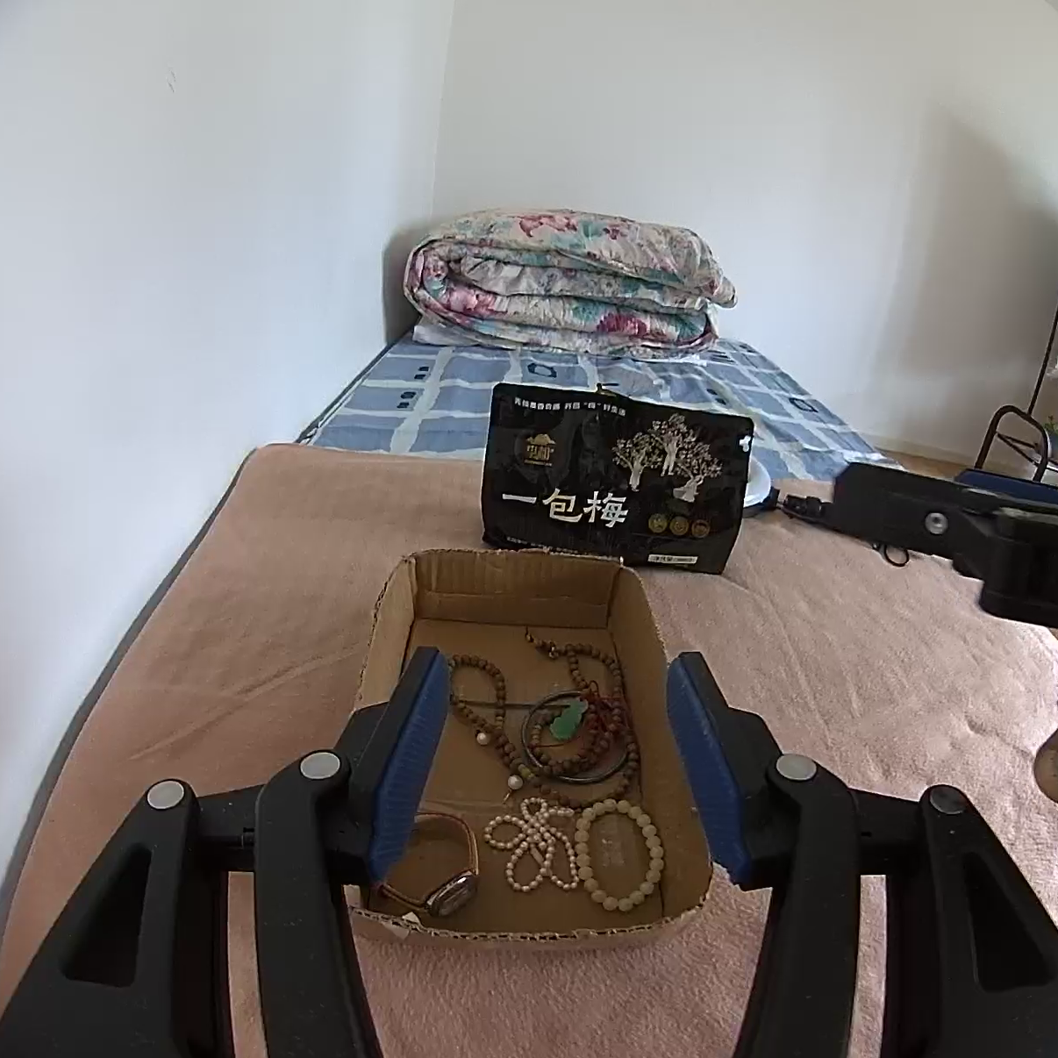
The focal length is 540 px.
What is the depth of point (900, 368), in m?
1.70
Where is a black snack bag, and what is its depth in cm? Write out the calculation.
Location: (588, 472)
Edge pixels: (485, 461), (744, 493)
Apparent span = √((744 - 485)² + (493 - 461)²) = 261 px
Actual span ≈ 23.4 cm
Depth = focal length · actual span / apparent span = 540 · 23.4 / 261 = 48.4 cm
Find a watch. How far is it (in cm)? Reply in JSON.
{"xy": [456, 891], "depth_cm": 20.9}
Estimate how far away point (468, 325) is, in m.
1.13
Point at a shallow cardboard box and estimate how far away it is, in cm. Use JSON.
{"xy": [475, 602], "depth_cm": 40.2}
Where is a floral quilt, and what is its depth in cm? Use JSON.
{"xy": [568, 282], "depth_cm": 111.5}
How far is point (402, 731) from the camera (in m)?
0.09
